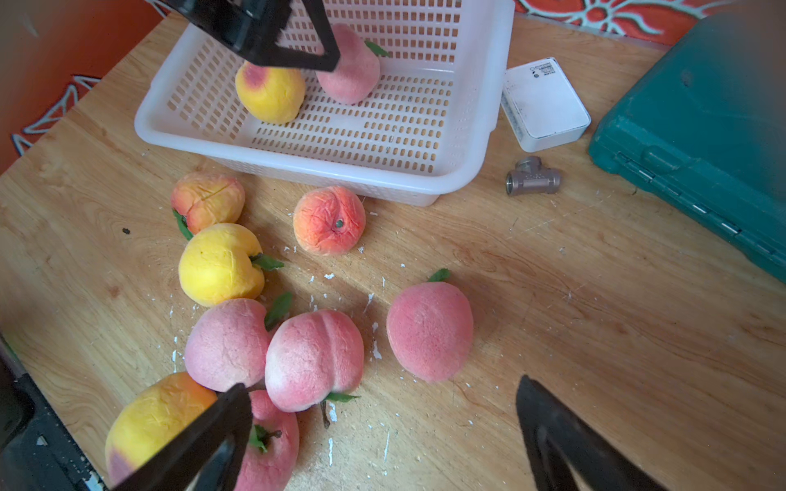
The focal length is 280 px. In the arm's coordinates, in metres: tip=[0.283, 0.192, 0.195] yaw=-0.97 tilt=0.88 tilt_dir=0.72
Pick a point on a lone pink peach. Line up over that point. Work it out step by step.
Lone pink peach: pixel (429, 332)
Spot straight below the gripper: (413, 378)
Offset right in the image ≈ 0.016 m
Offset up in the image ≈ 0.033 m
Image right, in the arm's axes = (cos(yaw), sin(yaw)) = (cos(-0.97), sin(-0.97)) = (0.565, -0.825)
Image up, in the arm's axes = (-sin(yaw), cos(yaw)) = (0.825, 0.565)
Move = offset right × image right + offset up × image up = 0.016 × (0.565, -0.825) + 0.033 × (0.825, 0.565) = (0.036, 0.005) m
New position = tip + move = (0.283, 0.192) + (0.036, 0.005) = (0.319, 0.197) m
Length of the move = √(0.036² + 0.005²) = 0.036 m
Lined up to begin with (within 0.02 m)? 0.036 ≥ 0.02, so no
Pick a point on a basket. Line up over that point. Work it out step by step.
Basket: pixel (323, 170)
Spot straight below the gripper: (413, 378)
Offset right in the image ≈ -0.063 m
Offset up in the image ≈ 0.146 m
Image right, in the arm's axes = (cos(yaw), sin(yaw)) = (cos(-0.97), sin(-0.97)) = (0.565, -0.825)
Image up, in the arm's axes = (-sin(yaw), cos(yaw)) = (0.825, 0.565)
Move = offset right × image right + offset up × image up = -0.063 × (0.565, -0.825) + 0.146 × (0.825, 0.565) = (0.085, 0.134) m
New position = tip + move = (0.283, 0.192) + (0.085, 0.134) = (0.368, 0.326) m
Length of the move = √(0.085² + 0.134²) = 0.159 m
Lined up to begin with (within 0.02 m)? 0.159 ≥ 0.02, so no
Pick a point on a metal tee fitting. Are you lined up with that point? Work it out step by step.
Metal tee fitting: pixel (531, 180)
Spot straight below the gripper: (413, 378)
Offset right in the image ≈ 0.130 m
Offset up in the image ≈ 0.176 m
Image right, in the arm's axes = (cos(yaw), sin(yaw)) = (cos(-0.97), sin(-0.97)) = (0.565, -0.825)
Image up, in the arm's axes = (-sin(yaw), cos(yaw)) = (0.825, 0.565)
Move = offset right × image right + offset up × image up = 0.130 × (0.565, -0.825) + 0.176 × (0.825, 0.565) = (0.219, -0.008) m
New position = tip + move = (0.283, 0.192) + (0.219, -0.008) = (0.502, 0.184) m
Length of the move = √(0.219² + (-0.008)²) = 0.219 m
Lined up (within 0.02 m)? 0.219 ≥ 0.02, so no
